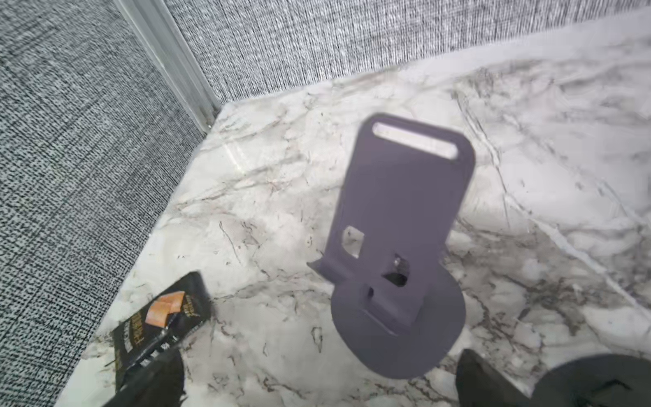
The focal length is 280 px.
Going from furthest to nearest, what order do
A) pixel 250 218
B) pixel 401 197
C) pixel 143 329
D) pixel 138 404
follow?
1. pixel 250 218
2. pixel 143 329
3. pixel 401 197
4. pixel 138 404

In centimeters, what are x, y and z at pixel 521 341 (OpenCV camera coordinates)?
(10.8, 7.2, 15.8)

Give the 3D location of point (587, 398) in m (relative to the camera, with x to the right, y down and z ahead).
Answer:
(0.123, 0.086, 0.135)

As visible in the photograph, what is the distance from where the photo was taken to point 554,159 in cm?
22.3

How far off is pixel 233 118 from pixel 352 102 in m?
0.177

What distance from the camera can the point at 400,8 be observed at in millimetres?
371

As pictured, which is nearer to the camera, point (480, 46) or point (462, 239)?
point (462, 239)

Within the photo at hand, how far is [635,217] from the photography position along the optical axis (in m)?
0.183

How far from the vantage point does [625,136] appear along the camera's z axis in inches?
8.66

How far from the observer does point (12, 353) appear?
232mm

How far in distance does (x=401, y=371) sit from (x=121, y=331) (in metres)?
0.205

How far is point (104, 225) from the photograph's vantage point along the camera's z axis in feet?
1.043

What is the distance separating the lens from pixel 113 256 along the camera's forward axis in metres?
0.323

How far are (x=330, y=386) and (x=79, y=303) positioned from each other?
0.961 feet

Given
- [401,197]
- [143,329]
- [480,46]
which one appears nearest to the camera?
[401,197]

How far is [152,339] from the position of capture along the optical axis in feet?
0.630

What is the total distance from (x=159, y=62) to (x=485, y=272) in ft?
1.594

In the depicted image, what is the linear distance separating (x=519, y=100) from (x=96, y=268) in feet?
1.558

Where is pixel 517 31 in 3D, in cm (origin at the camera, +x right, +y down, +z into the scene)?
(24.6, -20.8, 36.9)

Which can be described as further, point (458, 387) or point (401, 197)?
point (401, 197)

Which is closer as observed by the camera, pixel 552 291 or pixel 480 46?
pixel 552 291

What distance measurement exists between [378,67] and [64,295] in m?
0.466

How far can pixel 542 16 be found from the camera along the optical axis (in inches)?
14.06
